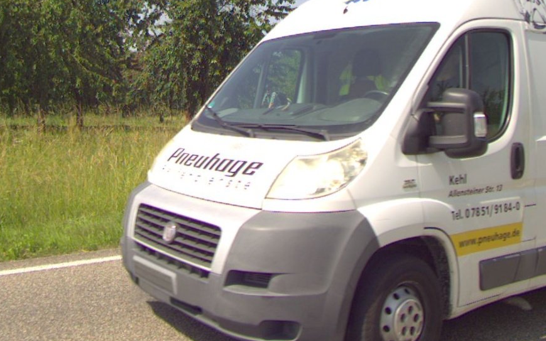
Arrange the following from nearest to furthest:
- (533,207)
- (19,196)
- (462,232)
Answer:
(462,232)
(533,207)
(19,196)

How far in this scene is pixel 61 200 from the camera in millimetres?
8307

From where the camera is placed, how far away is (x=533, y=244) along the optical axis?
449 cm

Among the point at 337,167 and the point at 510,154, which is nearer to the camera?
the point at 510,154

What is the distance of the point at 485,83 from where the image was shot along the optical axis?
5928mm

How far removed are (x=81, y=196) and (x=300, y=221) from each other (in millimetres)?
4960

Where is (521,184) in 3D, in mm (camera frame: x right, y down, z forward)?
(1596, 68, 4423)

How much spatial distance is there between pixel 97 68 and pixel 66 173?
35.2 feet

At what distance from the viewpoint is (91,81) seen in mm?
18220

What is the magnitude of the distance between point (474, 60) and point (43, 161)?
6768 millimetres

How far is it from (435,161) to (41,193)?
231 inches

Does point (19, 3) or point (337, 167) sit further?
point (19, 3)

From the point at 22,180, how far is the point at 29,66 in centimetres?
893

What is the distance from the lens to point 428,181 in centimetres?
440

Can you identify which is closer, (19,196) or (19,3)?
(19,196)

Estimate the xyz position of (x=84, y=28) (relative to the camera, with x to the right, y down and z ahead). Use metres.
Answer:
(-5.50, -3.96, 17.20)

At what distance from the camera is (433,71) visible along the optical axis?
21.0 ft

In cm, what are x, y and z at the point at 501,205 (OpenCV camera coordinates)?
(139, 19, 421)

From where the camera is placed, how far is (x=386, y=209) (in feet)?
13.7

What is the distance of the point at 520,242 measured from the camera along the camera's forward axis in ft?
14.4

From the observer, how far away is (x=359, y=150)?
15.4 feet

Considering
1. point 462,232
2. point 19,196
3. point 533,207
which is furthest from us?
point 19,196

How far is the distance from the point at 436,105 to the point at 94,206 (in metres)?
4.65
